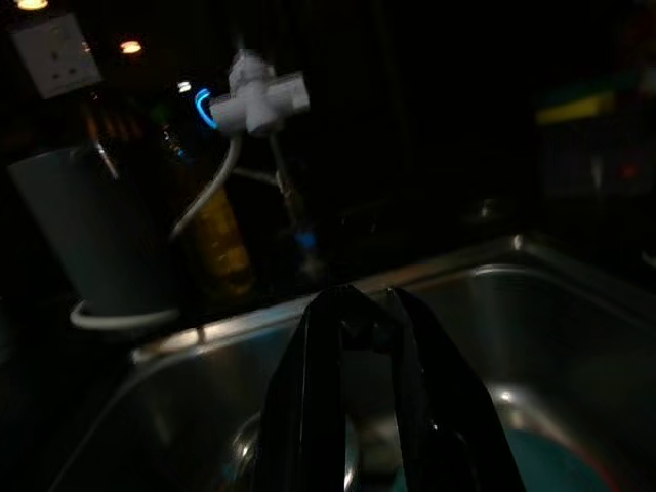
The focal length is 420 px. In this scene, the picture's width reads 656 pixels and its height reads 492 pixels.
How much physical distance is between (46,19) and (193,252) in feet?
1.063

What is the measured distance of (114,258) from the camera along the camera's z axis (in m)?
0.479

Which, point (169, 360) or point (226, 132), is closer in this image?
point (226, 132)

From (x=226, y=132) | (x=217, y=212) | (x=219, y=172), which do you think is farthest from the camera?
(x=217, y=212)

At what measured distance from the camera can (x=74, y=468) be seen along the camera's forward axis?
0.361 metres

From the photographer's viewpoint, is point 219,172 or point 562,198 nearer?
point 219,172

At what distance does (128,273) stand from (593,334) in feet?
1.617

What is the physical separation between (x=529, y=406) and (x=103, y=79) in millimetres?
643

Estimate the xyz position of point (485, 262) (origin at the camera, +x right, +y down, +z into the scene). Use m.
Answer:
(0.188, 0.031, 0.497)

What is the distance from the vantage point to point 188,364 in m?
0.498

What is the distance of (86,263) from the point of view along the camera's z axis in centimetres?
47.7

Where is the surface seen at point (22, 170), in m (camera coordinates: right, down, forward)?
(-0.330, -0.071, 0.443)

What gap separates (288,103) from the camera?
0.334 m

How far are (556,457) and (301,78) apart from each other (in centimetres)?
43.7

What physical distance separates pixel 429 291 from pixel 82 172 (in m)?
0.412

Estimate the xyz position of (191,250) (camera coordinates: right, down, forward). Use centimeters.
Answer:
(-18.6, 1.8, 55.9)

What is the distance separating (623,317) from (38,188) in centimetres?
58.2

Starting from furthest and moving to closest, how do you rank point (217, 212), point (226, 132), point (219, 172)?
point (217, 212) → point (219, 172) → point (226, 132)

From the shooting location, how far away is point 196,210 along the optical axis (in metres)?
0.489

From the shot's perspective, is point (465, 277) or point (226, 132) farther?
point (465, 277)

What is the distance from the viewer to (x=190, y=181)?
531mm

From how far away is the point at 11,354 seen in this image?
56.1cm

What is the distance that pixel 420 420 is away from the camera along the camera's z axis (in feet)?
0.224
